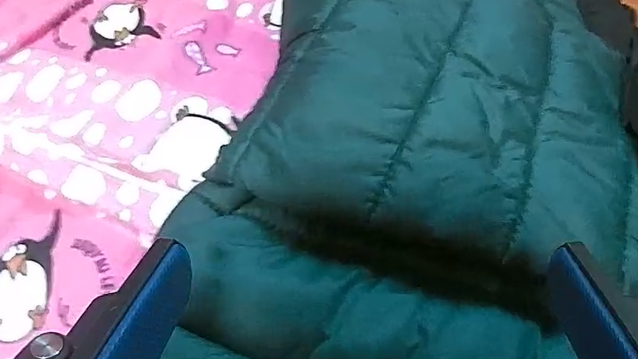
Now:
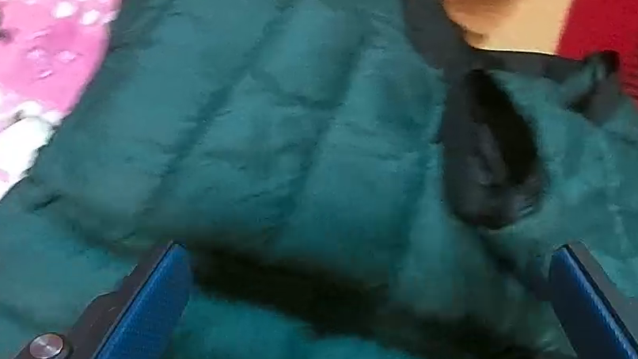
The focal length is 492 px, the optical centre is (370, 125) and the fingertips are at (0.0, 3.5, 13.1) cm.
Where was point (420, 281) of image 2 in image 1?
out of view
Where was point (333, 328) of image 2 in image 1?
[553, 326]
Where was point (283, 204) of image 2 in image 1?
[517, 195]
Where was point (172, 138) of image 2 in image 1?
[387, 128]
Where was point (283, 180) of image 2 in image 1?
[514, 169]
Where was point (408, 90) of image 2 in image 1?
[603, 75]
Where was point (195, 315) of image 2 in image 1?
[423, 319]
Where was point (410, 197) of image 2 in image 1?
[624, 186]
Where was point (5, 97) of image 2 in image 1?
[163, 95]
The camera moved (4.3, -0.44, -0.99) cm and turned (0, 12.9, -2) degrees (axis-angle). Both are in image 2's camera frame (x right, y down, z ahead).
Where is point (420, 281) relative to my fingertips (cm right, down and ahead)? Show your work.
In image 1: out of view, so can't triangulate
Estimated depth ≈ 18.2 cm
Right of the camera ≈ 2.0 cm
Down from the camera ≈ 6.0 cm
Offset = (right, down, depth) − fingertips = (2.0, 6.0, 18.2) − (0.0, 3.5, 13.1) = (2.0, 2.5, 5.1) cm
Is that point where the fingertips would close? no
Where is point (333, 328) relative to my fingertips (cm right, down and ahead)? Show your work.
In image 1: (553, 326)
Lens distortion: too large to triangulate
Estimated depth ≈ 17.3 cm
Right of the camera ≈ -1.4 cm
Down from the camera ≈ 7.6 cm
Offset = (right, down, depth) − fingertips = (-1.4, 7.6, 17.3) − (0.0, 3.5, 13.1) = (-1.4, 4.1, 4.2) cm
Is that point where the fingertips would close? no
